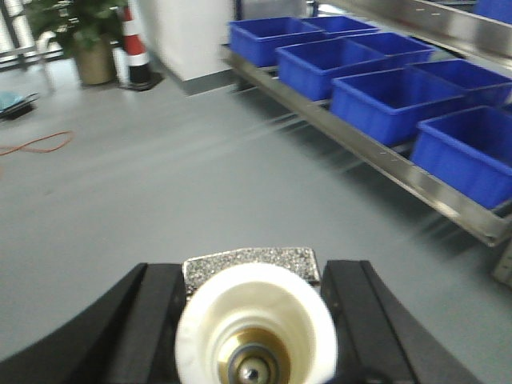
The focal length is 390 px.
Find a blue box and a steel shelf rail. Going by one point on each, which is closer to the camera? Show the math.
Blue box: pixel (254, 40), depth: about 210.5 cm
Steel shelf rail: pixel (490, 226), depth: about 127.5 cm
Depths: 127.5 < 210.5
Closer: steel shelf rail
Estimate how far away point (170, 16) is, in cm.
242.3
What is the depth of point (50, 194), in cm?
191.2
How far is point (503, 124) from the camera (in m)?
1.577
